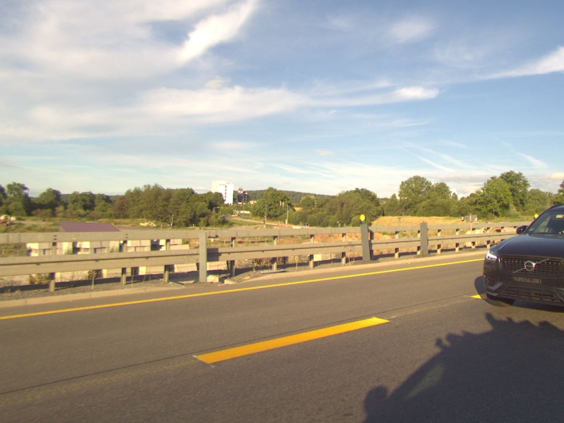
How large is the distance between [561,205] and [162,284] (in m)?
8.06

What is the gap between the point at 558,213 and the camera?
789 centimetres

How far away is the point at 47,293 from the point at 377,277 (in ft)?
22.9

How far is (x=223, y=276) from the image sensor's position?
10968 millimetres

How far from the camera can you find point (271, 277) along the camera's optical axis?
10717 mm

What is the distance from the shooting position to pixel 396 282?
31.9ft

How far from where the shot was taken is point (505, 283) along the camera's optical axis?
22.0 ft

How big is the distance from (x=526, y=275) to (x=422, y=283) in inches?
128

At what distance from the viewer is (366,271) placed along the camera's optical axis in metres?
11.8

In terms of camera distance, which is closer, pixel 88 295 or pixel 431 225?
pixel 88 295

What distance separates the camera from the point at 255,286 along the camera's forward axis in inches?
373

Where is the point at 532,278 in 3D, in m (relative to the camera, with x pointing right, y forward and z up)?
(3.74, 6.42, -0.96)

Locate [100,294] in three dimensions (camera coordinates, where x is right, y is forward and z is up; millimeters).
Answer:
(-3322, 8431, -1480)

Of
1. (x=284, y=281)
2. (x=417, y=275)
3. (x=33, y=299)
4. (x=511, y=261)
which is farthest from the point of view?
(x=417, y=275)

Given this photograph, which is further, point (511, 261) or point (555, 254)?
point (511, 261)

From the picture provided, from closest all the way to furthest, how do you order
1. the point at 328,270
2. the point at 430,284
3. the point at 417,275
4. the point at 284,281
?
the point at 430,284 < the point at 284,281 < the point at 417,275 < the point at 328,270

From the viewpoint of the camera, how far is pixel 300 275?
1124 cm

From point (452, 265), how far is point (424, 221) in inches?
108

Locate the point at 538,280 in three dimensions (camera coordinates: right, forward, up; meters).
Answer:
(3.85, 6.45, -0.99)

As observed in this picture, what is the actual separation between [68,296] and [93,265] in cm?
87

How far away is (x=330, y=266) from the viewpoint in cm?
1205

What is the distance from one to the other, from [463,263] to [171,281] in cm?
868
